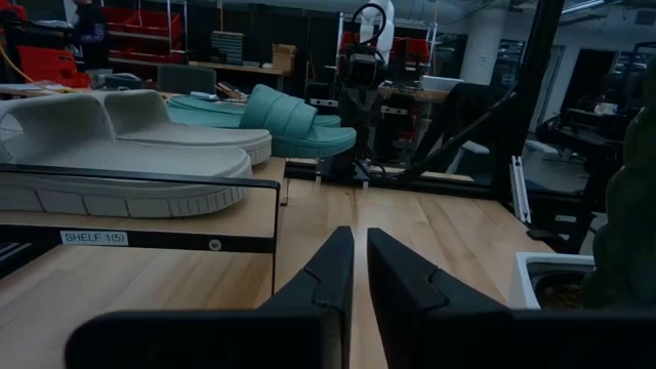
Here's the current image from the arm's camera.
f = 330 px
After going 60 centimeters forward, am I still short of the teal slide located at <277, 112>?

No.

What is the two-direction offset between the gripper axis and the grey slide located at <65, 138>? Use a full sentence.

The offset is 20.0 centimeters to the left and 0.8 centimeters up.

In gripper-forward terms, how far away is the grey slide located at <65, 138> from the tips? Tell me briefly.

13.5 centimeters.

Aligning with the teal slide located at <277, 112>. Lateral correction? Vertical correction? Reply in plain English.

7.1 centimeters to the left and 0.7 centimeters up in the end effector's frame.

